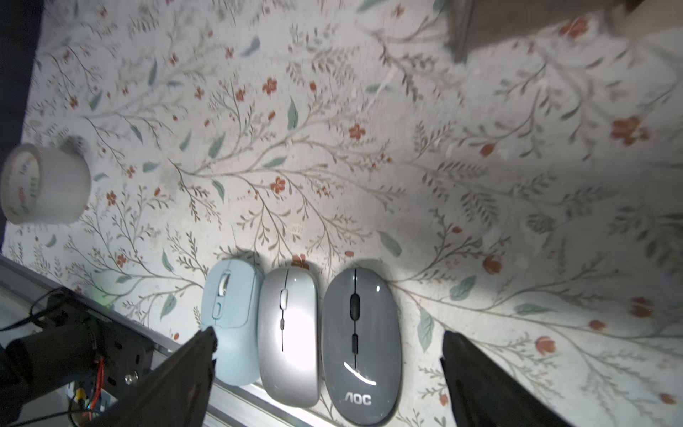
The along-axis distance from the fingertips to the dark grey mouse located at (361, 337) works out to 6 centimetres.
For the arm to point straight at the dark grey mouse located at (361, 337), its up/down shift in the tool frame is 7 centimetres down.
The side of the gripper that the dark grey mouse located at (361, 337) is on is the right.
